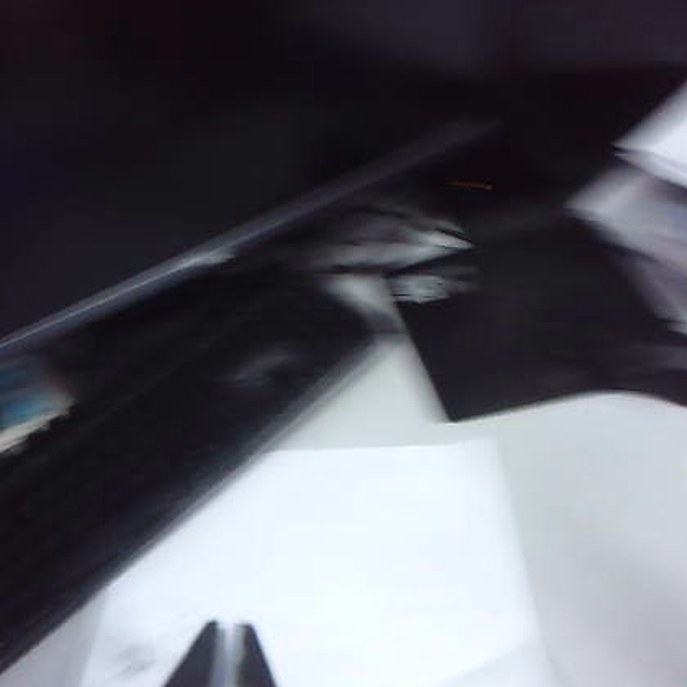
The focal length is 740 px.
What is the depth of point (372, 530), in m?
0.557
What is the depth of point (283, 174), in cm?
57.8
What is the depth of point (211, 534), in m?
0.565
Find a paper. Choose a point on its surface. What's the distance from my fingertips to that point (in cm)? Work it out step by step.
Where the fingertips would meet: pixel (229, 635), depth ≈ 9.5 cm
Paper: pixel (373, 568), depth ≈ 53.6 cm
Ahead = object depth - fingertip depth = 53.6 - 9.5 = 44.1 cm
Right of the fingertips ≈ 6.1 cm
Down from the fingertips ≈ 12.9 cm
Straight-line distance = √(ahead² + right² + down²) = √(44.1² + 6.1² + 12.9²) = 46.4 cm
